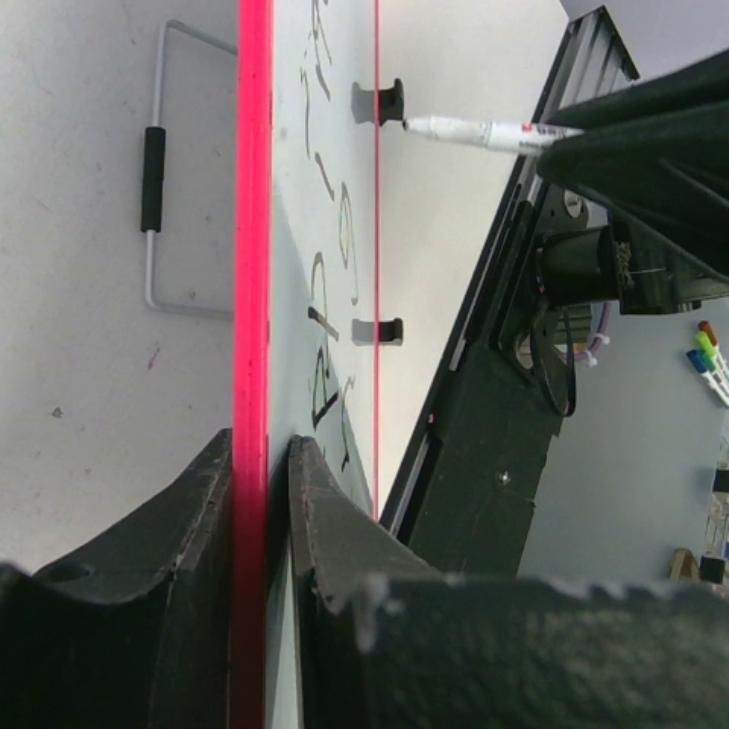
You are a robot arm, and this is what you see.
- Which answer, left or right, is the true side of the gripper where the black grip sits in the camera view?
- Left.
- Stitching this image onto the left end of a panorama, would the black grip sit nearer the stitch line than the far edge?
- No.
